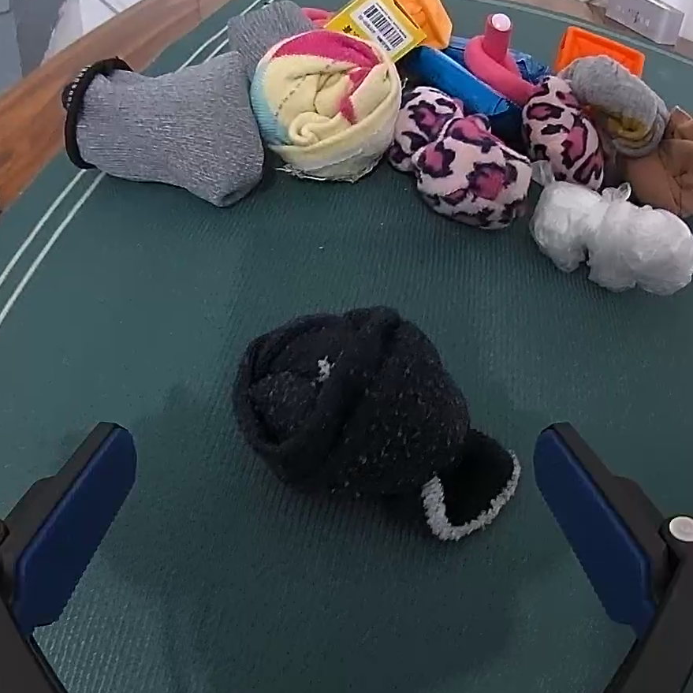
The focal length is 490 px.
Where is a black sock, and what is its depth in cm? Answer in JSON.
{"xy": [359, 409], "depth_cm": 10.9}
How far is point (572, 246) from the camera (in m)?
0.185
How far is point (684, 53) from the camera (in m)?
0.540
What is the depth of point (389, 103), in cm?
19.8
